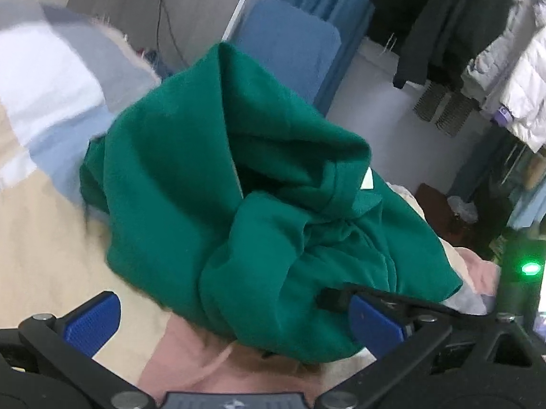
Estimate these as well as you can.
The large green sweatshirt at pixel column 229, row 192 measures 258 mm across.
